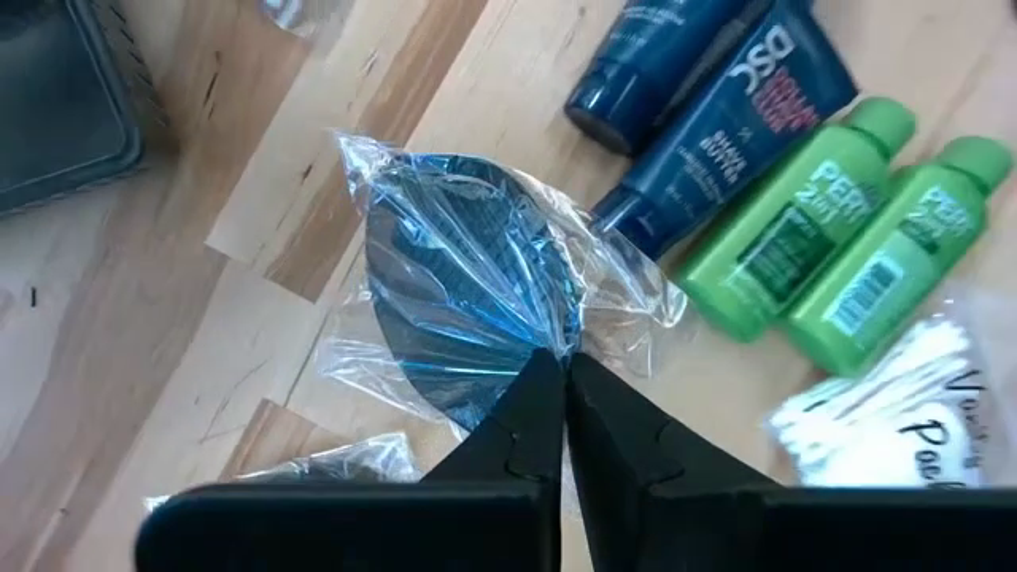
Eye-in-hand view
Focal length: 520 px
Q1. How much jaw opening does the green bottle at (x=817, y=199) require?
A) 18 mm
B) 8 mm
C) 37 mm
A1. C) 37 mm

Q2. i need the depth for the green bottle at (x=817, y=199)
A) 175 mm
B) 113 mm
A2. A) 175 mm

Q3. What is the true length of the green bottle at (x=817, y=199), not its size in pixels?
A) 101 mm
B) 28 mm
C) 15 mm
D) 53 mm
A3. A) 101 mm

